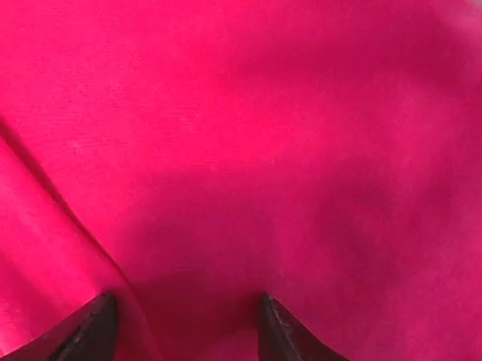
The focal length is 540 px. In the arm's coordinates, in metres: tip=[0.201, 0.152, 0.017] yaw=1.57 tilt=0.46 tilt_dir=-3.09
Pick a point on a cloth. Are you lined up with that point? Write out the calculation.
Cloth: at (188, 118)
Where the gripper would land: (184, 307)
Error right in the image ≈ 0.002 m
Error up in the image ≈ 0.052 m
Image right, in the arm's axes = (cos(yaw), sin(yaw)) = (cos(1.57), sin(1.57)) = (0.001, 1.000)
Image up, in the arm's axes = (-sin(yaw), cos(yaw)) = (-1.000, 0.001)
Move = error right * image right + error up * image up = 0.002 * (0.001, 1.000) + 0.052 * (-1.000, 0.001) = (-0.052, 0.002) m
New position = tip + move = (0.201, 0.152) + (-0.052, 0.002) = (0.149, 0.154) m
Distance to move = sqrt((-0.052)^2 + 0.002^2) = 0.052 m
Lined up (within 0.02 m)? 0.052 >= 0.02, so no
